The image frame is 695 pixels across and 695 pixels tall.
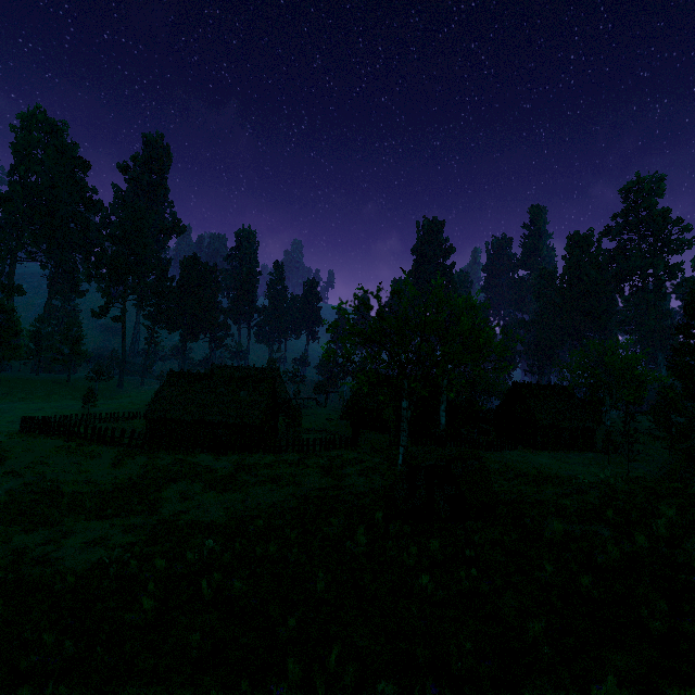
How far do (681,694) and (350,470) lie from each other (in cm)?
2083

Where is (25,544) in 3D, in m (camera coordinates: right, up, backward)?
(-11.90, -7.28, -12.84)

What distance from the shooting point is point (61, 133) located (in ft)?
247

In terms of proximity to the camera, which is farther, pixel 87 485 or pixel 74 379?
pixel 74 379

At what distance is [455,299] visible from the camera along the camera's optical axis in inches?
1467

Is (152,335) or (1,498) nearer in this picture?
(1,498)

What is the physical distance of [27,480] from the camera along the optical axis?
59.3 feet

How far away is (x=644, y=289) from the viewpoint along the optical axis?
254 feet

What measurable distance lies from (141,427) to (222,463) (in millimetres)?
24086

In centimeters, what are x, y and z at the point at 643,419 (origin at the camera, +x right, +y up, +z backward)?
(5902, -1440, -6931)

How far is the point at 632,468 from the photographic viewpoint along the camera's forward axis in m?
35.1

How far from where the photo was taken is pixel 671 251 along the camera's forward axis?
74.9 meters

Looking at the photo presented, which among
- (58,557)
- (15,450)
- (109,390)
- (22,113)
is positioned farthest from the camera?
(22,113)

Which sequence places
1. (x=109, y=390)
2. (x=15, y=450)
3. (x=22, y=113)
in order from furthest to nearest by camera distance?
(x=22, y=113)
(x=109, y=390)
(x=15, y=450)

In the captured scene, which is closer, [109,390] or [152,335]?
[109,390]

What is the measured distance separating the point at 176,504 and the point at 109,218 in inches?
3244

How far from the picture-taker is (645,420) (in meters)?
68.9

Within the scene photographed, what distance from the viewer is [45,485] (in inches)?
687

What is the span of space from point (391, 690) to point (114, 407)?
195 ft

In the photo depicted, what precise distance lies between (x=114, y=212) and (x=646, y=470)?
4015 inches

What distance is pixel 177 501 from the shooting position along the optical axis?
17812 mm

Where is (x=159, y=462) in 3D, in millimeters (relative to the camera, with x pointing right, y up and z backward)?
(-12691, -7717, -23406)

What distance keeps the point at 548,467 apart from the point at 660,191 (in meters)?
81.1
